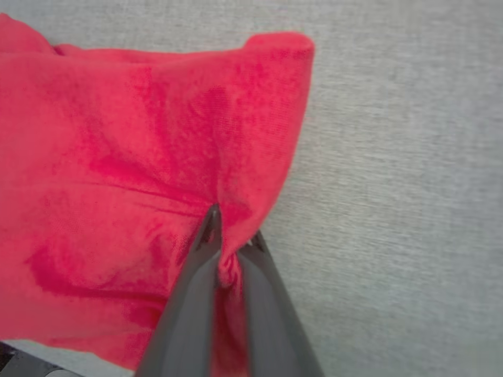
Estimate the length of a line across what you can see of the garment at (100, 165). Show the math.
True span ≈ 16.8 cm
Opposite edges: (80, 351), (113, 49)
Span in pixels = √((113 − 80)² + (351 − 49)²) = 304 px
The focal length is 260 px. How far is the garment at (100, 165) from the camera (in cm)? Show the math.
Depth = focal length × true span ÷ span in pixels = 260 × 16.8 ÷ 304 = 14.4 cm
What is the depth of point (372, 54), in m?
0.123
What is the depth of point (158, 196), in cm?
13.2
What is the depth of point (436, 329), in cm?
11.1
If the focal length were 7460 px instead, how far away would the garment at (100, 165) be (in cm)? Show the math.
Depth = focal length × true span ÷ span in pixels = 7460 × 16.8 ÷ 304 = 412.3 cm
